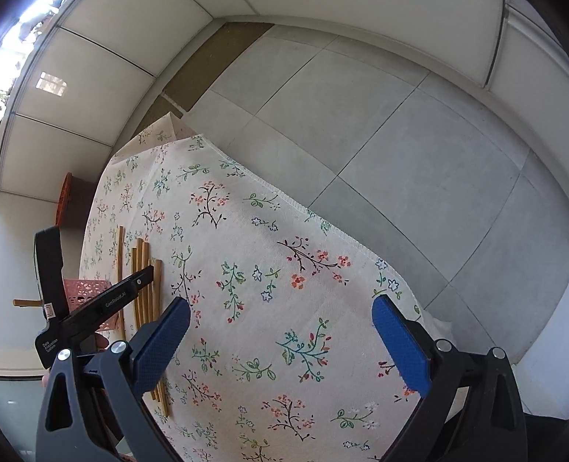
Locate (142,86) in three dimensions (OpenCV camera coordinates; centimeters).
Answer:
(-66.1, -68.5, 74.5)

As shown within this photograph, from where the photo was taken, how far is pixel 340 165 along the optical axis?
0.44 meters

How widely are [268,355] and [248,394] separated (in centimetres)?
5.5

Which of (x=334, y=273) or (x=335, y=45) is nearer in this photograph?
(x=334, y=273)

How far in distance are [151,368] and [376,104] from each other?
0.55 metres

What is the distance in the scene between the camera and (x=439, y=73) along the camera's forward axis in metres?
0.33

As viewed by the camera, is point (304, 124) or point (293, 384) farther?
point (304, 124)

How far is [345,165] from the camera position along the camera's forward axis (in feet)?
1.43

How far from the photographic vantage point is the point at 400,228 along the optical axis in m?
0.38

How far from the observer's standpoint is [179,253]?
228 mm

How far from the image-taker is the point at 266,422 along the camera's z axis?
15.9 centimetres

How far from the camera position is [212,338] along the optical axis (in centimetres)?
19.5

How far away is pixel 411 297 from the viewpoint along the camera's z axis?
145 mm

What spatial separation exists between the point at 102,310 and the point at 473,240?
1.730 feet

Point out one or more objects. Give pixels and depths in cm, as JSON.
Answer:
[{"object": "brown mat", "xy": [216, 56], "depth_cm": 70.9}, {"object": "grey tiled floor", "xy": [396, 140], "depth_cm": 39.1}]

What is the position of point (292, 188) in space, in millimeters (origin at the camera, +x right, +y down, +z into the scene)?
(18, -91, 480)

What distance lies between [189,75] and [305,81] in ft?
2.02

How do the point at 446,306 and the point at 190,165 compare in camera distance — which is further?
the point at 446,306
